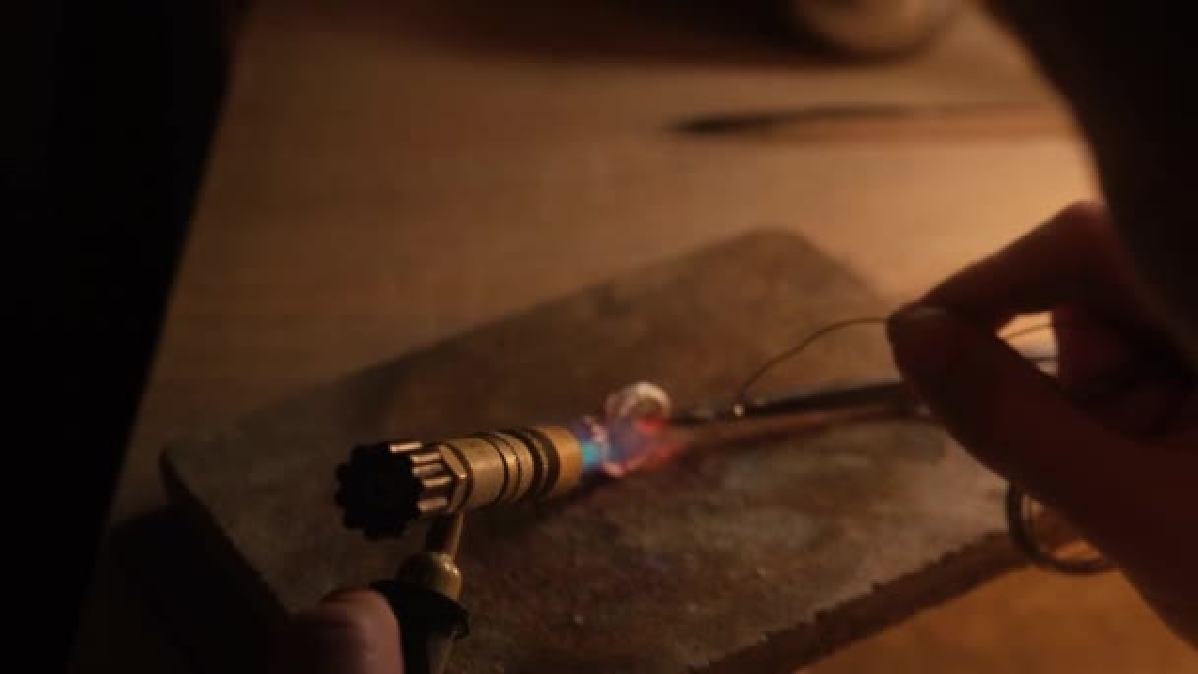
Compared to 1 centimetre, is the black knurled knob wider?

yes

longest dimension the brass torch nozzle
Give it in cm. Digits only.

6.5

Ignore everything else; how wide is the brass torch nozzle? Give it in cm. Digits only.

1.9

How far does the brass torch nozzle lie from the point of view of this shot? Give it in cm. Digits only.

57.9

